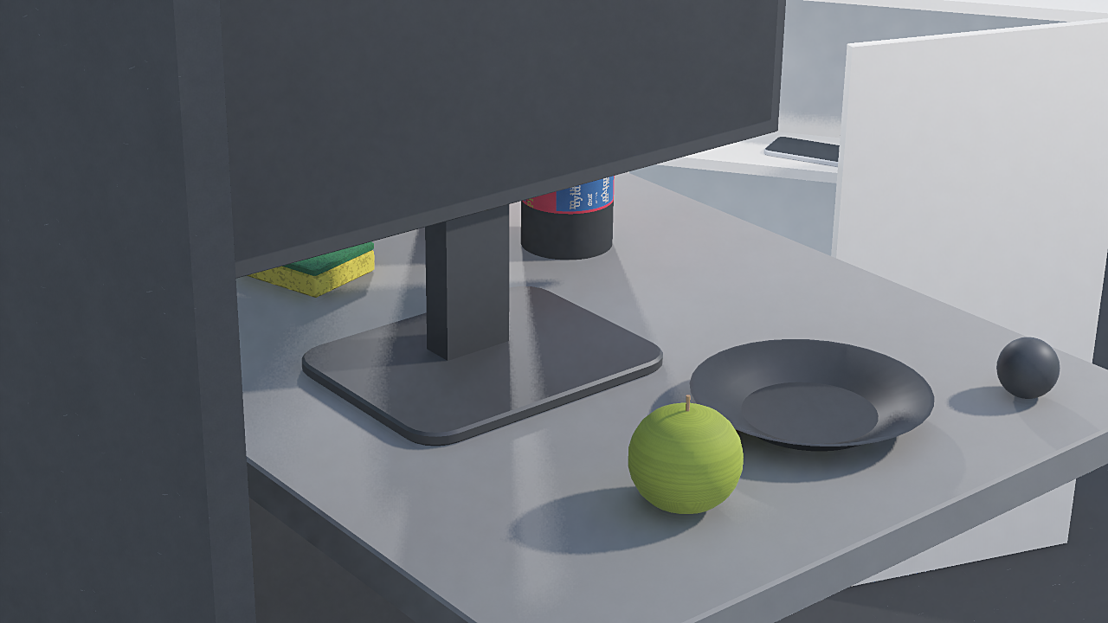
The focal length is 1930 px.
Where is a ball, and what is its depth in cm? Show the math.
Pixel: (1027, 368)
Edge pixels: (996, 368), (1059, 368)
Size in pixels = 1059 - 996 = 63 px
True size ≈ 4.2 cm
Distance = focal length · true size / size in pixels = 1930 · 4.2 / 63 = 128.7 cm
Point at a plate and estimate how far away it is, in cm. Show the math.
Pixel: (813, 393)
Edge pixels: (690, 389), (933, 401)
Size in pixels = √((933 - 690)² + (401 - 389)²) = 243 px
True size ≈ 16.2 cm
Distance = focal length · true size / size in pixels = 1930 · 16.2 / 243 = 128.7 cm
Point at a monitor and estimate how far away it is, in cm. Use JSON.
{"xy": [454, 160], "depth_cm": 129.7}
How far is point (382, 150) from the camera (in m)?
1.25
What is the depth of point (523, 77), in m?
1.31
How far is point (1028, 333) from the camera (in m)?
2.76
